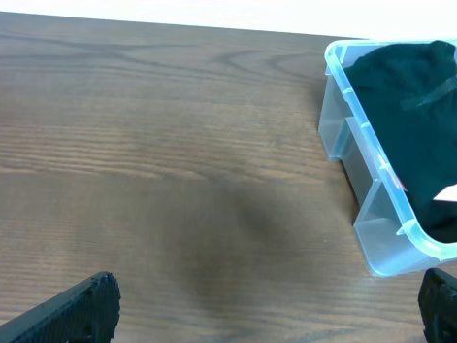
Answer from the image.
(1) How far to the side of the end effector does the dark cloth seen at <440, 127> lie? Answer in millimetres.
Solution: Right 176mm
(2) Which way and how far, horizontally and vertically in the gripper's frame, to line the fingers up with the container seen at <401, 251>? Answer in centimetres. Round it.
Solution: Right 13cm, down 12cm
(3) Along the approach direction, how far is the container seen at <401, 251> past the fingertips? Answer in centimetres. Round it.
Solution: 17cm
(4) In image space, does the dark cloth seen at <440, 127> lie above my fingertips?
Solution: Yes
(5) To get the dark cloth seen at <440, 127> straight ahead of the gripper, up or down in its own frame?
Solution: Down
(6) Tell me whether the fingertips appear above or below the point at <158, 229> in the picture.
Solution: Below
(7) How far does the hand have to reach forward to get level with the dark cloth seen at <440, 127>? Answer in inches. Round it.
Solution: 9in
